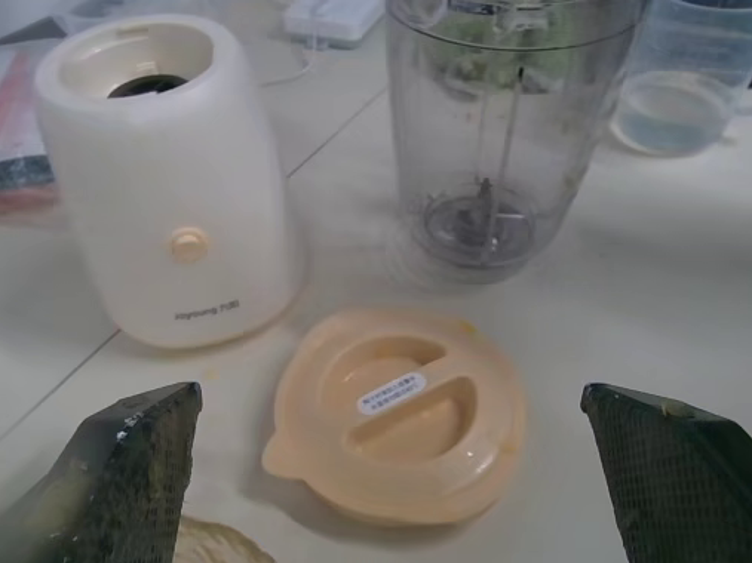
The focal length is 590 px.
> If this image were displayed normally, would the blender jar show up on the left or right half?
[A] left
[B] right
[B] right
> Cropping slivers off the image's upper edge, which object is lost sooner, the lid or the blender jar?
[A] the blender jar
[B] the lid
[A] the blender jar
